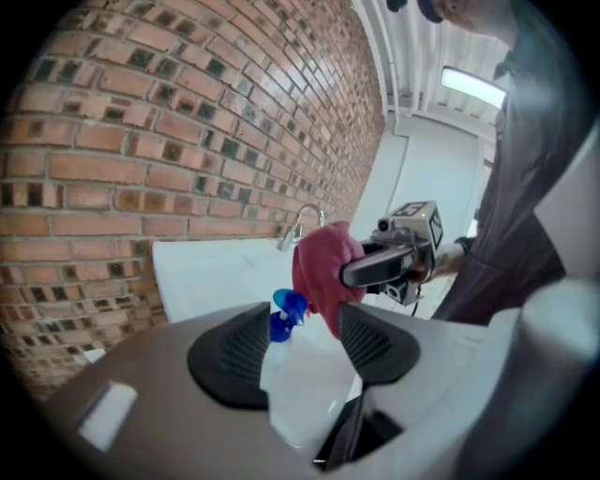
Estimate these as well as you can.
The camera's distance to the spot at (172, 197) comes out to 273 mm.
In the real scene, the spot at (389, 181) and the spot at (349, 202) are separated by 746 mm, point to point.
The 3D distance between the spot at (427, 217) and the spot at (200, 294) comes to 444 mm.
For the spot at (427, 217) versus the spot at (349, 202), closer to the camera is the spot at (427, 217).
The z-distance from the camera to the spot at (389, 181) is 1588 mm.
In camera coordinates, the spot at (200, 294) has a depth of 267 mm.
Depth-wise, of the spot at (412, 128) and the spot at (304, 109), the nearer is the spot at (304, 109).
